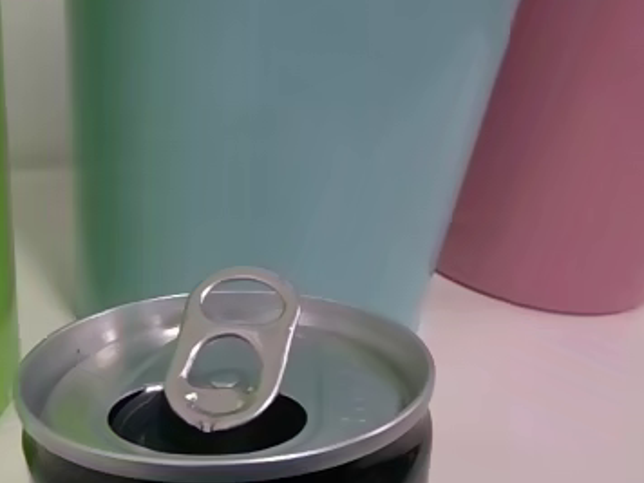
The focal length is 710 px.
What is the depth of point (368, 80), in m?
0.205
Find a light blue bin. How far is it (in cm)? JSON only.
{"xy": [308, 22], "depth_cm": 19.3}
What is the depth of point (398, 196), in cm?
23.4
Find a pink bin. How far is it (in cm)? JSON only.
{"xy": [576, 170], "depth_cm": 31.7}
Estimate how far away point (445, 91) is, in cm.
21.8
